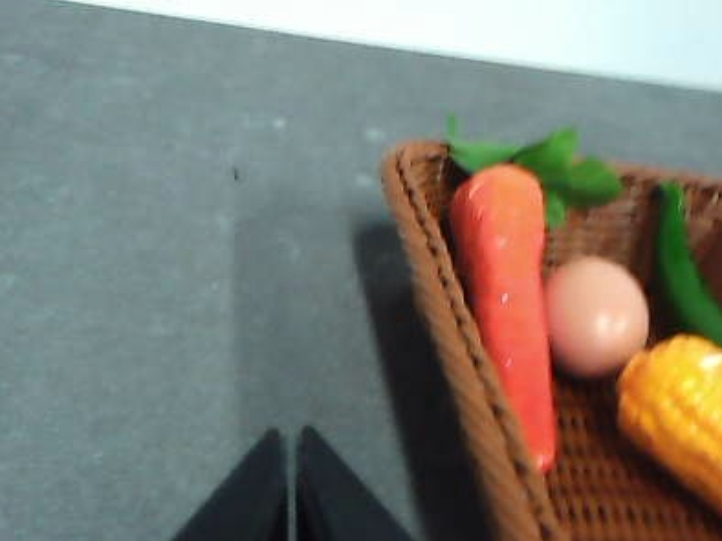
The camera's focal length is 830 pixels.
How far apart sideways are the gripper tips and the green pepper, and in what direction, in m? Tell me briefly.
Around 0.171 m right.
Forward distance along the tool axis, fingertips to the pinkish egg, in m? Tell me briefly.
0.190 m or so.
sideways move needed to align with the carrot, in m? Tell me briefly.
0.083 m right, roughly.
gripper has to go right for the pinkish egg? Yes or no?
yes
